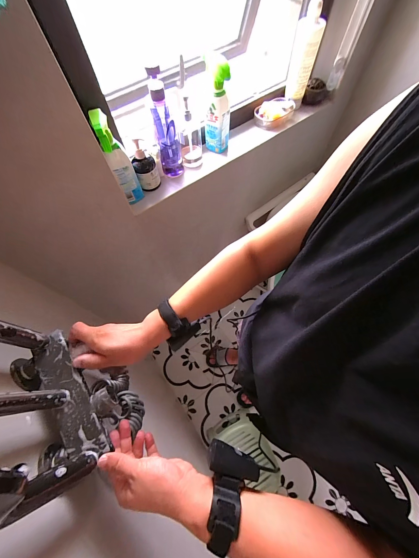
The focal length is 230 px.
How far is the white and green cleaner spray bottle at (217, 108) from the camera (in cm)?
64.2
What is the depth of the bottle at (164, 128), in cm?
60.5
